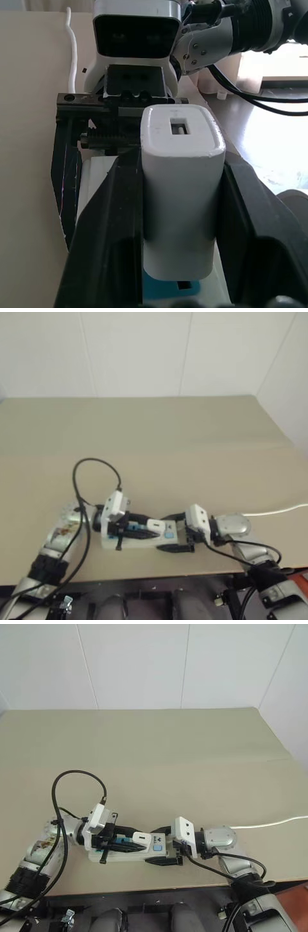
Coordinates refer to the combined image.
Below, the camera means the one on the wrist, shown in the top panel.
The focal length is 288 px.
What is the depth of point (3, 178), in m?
0.190
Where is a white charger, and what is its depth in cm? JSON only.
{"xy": [178, 192], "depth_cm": 7.5}
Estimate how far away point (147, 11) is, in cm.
13.4
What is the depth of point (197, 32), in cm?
26.5
